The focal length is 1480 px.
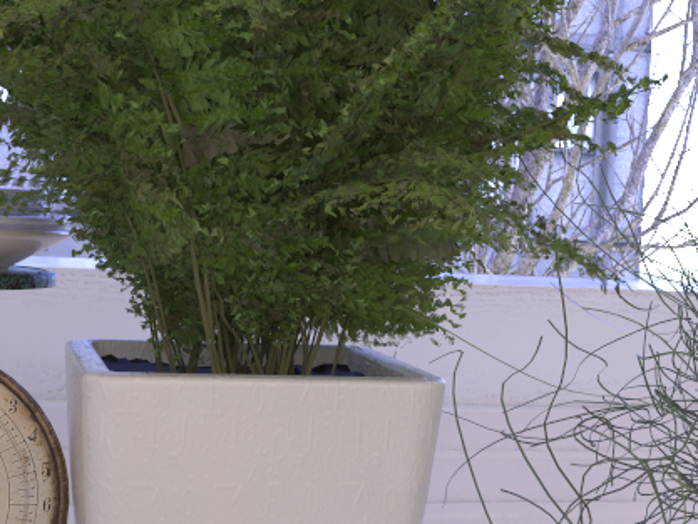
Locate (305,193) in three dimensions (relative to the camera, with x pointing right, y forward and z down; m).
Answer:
(-0.02, 0.68, -0.03)

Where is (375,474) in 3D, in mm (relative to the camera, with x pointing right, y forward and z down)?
(12, 671, 95)

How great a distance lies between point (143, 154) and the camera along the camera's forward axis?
0.63 meters

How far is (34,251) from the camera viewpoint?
2.60 feet

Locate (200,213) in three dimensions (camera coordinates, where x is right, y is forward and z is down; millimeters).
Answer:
(-62, 630, -21)

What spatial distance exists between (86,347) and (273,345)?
0.10 meters

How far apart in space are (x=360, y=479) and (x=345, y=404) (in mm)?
36

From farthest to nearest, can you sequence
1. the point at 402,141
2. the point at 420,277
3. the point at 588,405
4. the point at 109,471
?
the point at 588,405
the point at 420,277
the point at 402,141
the point at 109,471

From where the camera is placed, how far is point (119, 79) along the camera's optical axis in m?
0.64

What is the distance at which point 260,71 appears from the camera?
64 cm

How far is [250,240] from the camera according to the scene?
67 cm

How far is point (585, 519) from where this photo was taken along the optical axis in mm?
1320

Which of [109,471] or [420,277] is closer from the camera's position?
[109,471]

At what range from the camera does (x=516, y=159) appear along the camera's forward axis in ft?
15.9

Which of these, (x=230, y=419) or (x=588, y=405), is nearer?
(x=230, y=419)

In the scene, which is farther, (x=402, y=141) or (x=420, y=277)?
(x=420, y=277)

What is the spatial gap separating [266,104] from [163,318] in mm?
118

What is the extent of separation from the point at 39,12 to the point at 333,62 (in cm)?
19

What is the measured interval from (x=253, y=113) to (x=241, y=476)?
0.16m

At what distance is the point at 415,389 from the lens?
67cm

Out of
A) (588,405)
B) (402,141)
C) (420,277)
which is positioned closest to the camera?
(402,141)

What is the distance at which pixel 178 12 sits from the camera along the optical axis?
62 centimetres

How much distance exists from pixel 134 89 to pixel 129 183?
41mm
